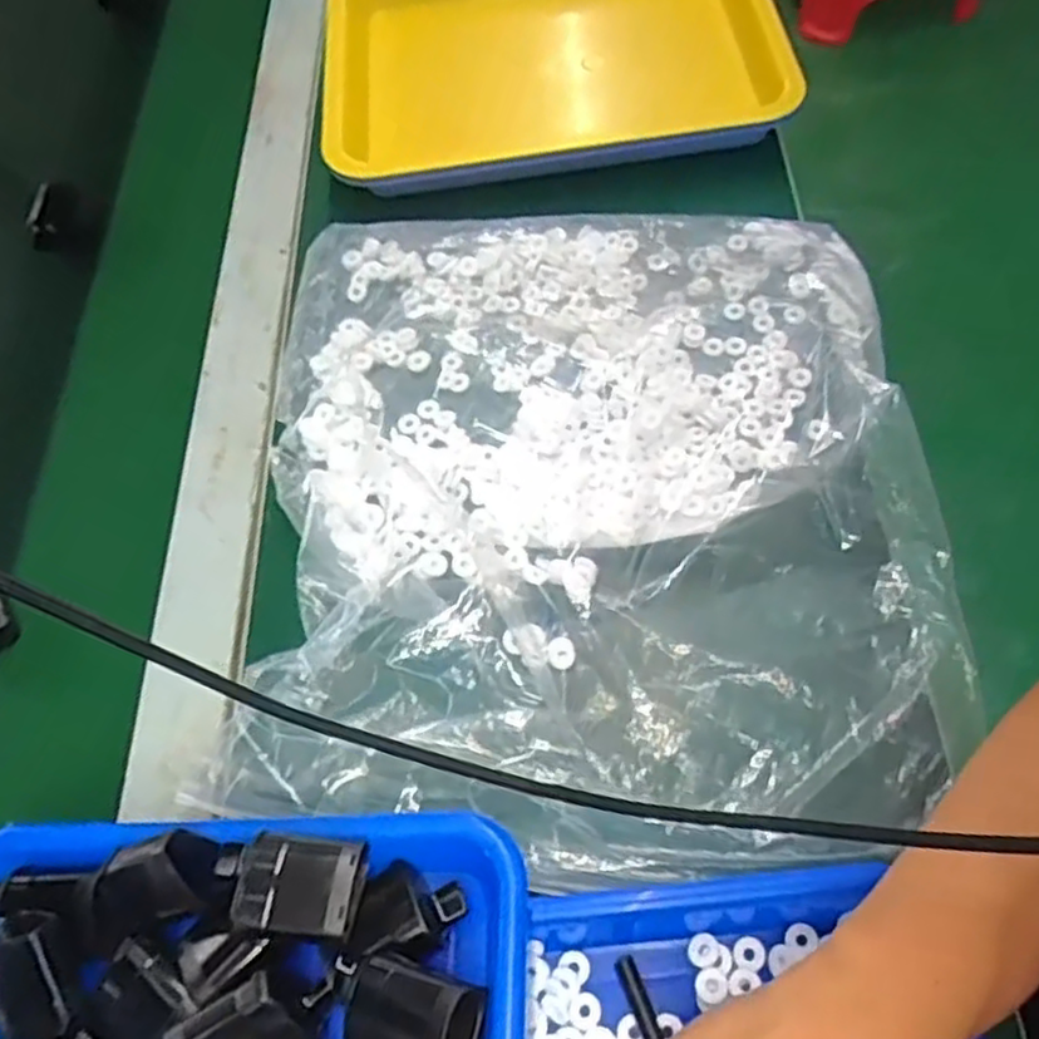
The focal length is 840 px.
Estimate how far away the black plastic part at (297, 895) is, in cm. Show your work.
Opposite edges: (233, 888), (362, 888)
True size ≈ 4.9 cm
Size in pixels = 362 - 233 = 129 px
Distance from the camera = focal length * true size / size in pixels = 840 * 4.9 / 129 = 31.9 cm
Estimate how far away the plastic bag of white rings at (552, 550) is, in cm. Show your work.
Opposite edges: (227, 727), (983, 722)
True size ≈ 40.8 cm
Size in pixels = sqrt((983 - 227)^2 + (727 - 722)^2) = 756 px
Distance from the camera = focal length * true size / size in pixels = 840 * 40.8 / 756 = 45.3 cm
